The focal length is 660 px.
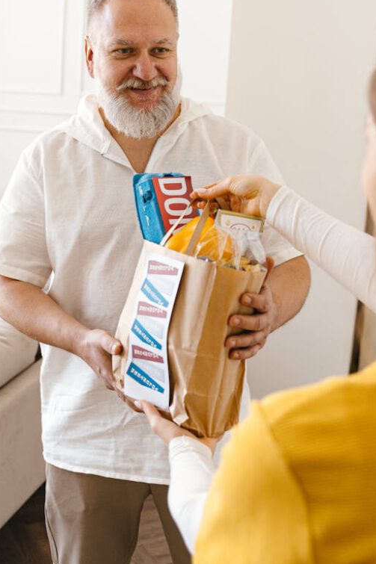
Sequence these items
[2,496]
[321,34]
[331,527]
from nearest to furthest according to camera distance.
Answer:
[331,527], [2,496], [321,34]

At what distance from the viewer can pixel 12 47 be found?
572 centimetres

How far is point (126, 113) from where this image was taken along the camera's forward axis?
1.37 metres

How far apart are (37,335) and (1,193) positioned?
493 cm

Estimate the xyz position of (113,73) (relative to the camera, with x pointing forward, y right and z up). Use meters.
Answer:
(1.39, -0.16, 0.44)

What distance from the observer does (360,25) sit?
2604 millimetres

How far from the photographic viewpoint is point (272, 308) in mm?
1110

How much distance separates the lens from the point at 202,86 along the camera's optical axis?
5.09m

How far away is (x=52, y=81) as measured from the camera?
5.59 meters

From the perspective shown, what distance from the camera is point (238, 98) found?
2806 mm

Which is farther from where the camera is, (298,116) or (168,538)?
(298,116)

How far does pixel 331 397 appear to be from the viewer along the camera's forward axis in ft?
1.88

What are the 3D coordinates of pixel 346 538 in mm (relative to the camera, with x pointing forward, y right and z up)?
(580, 135, -218)

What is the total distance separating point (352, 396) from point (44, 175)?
3.17 ft

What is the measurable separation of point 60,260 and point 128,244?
15 cm

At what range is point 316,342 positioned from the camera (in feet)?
9.55

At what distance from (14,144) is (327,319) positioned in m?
3.91

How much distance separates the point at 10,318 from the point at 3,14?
508 cm

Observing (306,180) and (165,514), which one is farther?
(306,180)

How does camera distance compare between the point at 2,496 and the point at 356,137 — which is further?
the point at 356,137

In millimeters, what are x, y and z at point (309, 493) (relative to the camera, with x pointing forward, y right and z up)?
(566, 101, -177)

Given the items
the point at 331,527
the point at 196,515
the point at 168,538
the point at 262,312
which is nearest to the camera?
the point at 331,527

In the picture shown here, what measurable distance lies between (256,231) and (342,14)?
1880 millimetres
